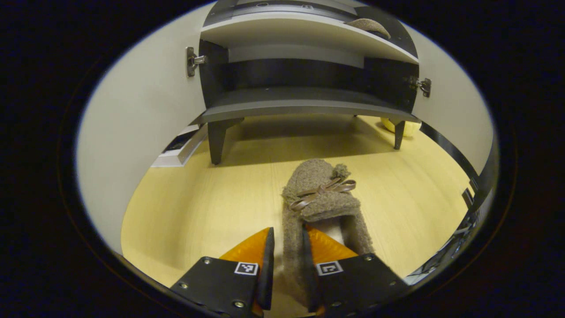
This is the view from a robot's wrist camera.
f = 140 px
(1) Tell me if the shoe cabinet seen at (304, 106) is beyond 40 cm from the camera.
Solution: Nope.
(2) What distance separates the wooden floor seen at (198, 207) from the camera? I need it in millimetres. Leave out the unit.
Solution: 200
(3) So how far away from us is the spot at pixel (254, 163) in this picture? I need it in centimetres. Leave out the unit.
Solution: 28.8
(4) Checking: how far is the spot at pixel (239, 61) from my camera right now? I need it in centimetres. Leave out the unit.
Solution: 31.0
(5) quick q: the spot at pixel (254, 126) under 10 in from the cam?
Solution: Nope.
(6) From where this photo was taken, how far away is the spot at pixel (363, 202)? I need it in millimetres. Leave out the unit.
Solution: 195
